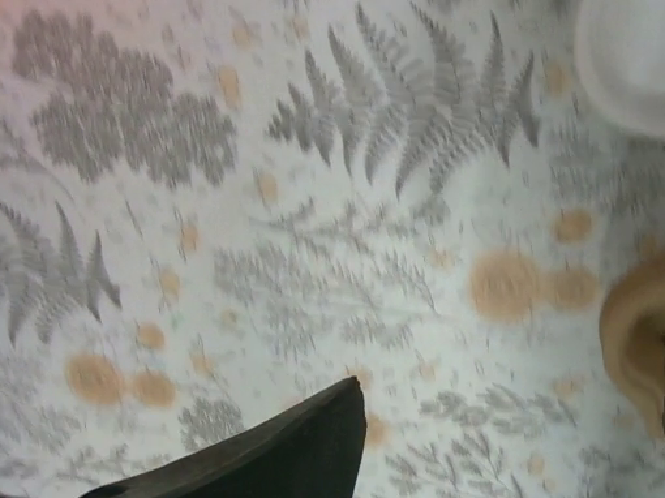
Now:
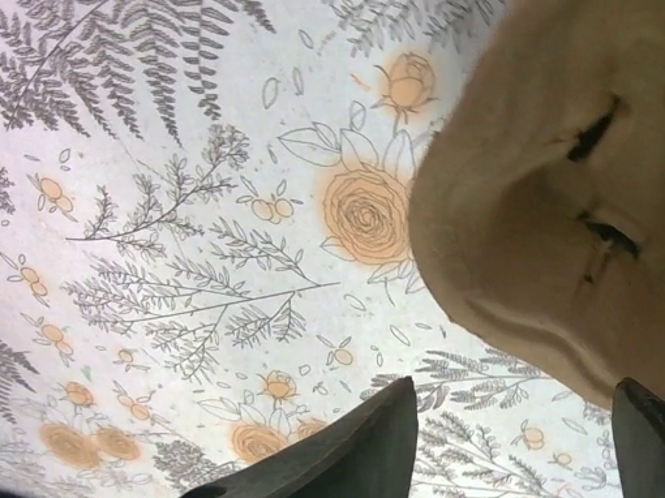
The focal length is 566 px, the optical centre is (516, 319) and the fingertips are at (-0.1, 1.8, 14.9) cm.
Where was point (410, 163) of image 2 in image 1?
[549, 266]
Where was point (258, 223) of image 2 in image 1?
[421, 262]
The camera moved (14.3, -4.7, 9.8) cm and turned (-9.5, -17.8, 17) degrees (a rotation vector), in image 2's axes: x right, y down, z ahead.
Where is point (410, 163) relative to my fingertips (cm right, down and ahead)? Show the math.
Same point in image 1: (549, 266)
Lens distortion: small
Corrected for the turn = (549, 266) rotated by (9.5, 17.8, -17) degrees = (702, 127)
Parallax in x = 702 - 410 = 292 px
Pixels from centre = 702 - 516 = 186 px
Depth = (focal length * move right - pixels from centre * move ahead) / parallax = (566 * 14.3 - 186 * 9.8) / 292 = (8093.8 - 1822.8) / 292 = 6271 / 292 = 21.5 cm
Right of the camera = (x - centre x) * depth / focal length = (410 - 516) * 21.5 / 566 = -4.0 cm
Down from the camera = (y - centre y) * depth / focal length = (163 - 319) * 21.5 / 566 = -5.9 cm
Offset = (right, down, depth) - fingertips = (-4.0, -5.9, 21.5) - (-0.1, 1.8, 14.9) = (-3.9, -7.7, 6.6) cm
Would closing now pinch that exact spot? no
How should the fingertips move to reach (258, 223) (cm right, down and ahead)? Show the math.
Same point in image 1: (421, 262)
Lens distortion: small
Corrected for the turn = (421, 262) rotated by (9.5, 17.8, -17) degrees = (569, 171)
Parallax in x = 569 - 258 = 311 px
Pixels from centre = 569 - 516 = 53 px
Depth = (focal length * move right - pixels from centre * move ahead) / parallax = (566 * 14.3 - 53 * 9.8) / 311 = (8093.8 - 519.4) / 311 = 7574.4 / 311 = 24.4 cm
Right of the camera = (x - centre x) * depth / focal length = (258 - 516) * 24.4 / 566 = -11.1 cm
Down from the camera = (y - centre y) * depth / focal length = (223 - 319) * 24.4 / 566 = -4.1 cm
Offset = (right, down, depth) - fingertips = (-11.1, -4.1, 24.4) - (-0.1, 1.8, 14.9) = (-11.0, -5.9, 9.5) cm
Would closing now pinch that exact spot? no
